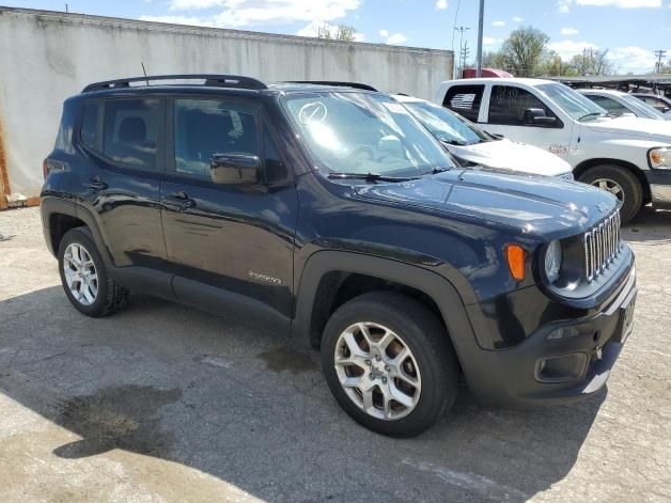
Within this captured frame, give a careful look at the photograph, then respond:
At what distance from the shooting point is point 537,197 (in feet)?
10.5

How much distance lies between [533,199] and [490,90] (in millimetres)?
6387

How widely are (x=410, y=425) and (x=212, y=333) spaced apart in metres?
2.05

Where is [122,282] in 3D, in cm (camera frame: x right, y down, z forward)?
(-161, 23, 454)

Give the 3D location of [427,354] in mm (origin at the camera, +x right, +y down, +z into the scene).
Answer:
(443, 492, 2877)

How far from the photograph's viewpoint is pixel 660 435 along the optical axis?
3.14m

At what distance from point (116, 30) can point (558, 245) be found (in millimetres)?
10190

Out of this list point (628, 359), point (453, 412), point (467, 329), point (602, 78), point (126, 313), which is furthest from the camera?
point (602, 78)

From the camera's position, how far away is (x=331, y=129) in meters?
3.66

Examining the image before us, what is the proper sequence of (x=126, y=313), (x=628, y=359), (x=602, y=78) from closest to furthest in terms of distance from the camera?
1. (x=628, y=359)
2. (x=126, y=313)
3. (x=602, y=78)

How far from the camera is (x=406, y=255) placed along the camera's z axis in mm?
2860

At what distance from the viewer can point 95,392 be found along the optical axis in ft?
12.2

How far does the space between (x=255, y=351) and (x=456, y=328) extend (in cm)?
187

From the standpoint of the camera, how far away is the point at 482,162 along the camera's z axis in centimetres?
675

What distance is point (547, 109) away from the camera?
336 inches

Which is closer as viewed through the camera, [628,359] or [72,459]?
[72,459]

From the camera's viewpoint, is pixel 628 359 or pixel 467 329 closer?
pixel 467 329

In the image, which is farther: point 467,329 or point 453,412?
point 453,412

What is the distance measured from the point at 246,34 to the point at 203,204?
32.1 feet

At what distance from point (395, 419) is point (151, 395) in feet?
5.07

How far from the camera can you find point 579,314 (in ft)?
8.89

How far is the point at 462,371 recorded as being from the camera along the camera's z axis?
2.98 meters

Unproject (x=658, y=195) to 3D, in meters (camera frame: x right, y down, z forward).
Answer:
(4.10, -0.70, 7.60)
